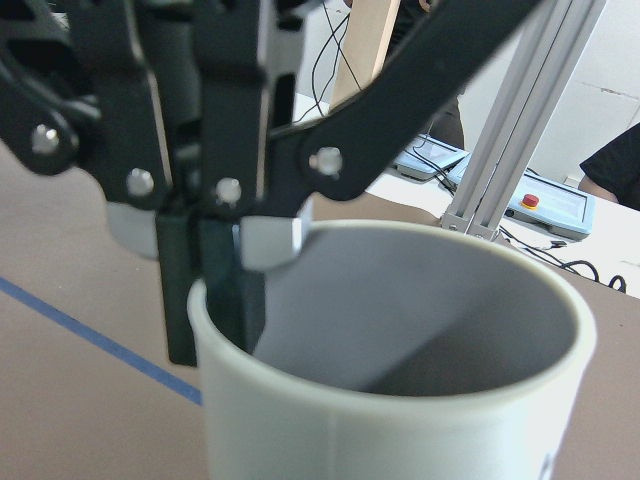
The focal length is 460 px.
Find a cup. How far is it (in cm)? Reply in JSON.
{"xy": [423, 352], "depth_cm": 14.3}
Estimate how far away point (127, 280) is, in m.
0.396
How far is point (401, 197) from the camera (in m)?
0.900
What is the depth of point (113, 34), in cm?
7.5
